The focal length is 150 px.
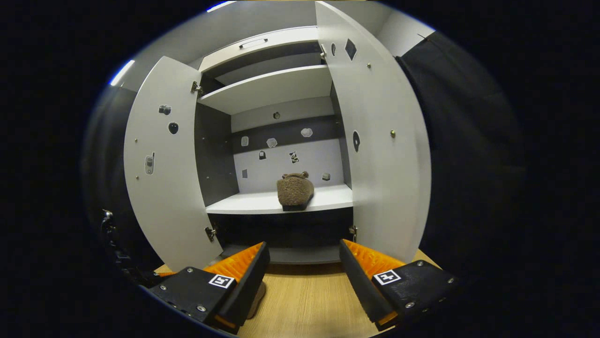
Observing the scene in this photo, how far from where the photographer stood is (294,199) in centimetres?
32.8

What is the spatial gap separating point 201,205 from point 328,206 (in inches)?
16.25

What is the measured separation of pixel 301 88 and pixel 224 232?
72.7 cm

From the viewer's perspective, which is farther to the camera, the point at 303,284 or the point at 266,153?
the point at 266,153

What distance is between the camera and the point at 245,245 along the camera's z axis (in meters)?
0.48

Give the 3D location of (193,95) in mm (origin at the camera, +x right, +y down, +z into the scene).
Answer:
(-391, -319, 371)

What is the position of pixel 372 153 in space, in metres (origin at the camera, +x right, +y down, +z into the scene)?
(0.103, -0.031, 0.197)

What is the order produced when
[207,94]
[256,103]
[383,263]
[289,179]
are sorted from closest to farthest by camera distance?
[383,263]
[289,179]
[207,94]
[256,103]

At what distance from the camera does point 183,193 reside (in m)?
0.34

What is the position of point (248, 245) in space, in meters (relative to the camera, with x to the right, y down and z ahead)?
(-0.200, 0.312, 0.483)

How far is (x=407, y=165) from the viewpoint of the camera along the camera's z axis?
0.12 metres

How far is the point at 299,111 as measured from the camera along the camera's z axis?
0.65m

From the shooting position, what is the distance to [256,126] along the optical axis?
681 millimetres

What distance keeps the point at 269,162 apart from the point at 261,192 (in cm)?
16.4

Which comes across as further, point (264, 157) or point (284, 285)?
point (264, 157)

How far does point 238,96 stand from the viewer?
0.49 meters

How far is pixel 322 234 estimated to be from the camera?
0.54 meters

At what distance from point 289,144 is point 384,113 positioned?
1.828 ft

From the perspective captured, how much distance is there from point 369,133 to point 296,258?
438 millimetres

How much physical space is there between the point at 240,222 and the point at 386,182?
2.223ft

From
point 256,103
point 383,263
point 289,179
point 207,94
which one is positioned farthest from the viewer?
point 256,103

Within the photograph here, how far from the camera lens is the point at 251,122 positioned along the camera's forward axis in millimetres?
681
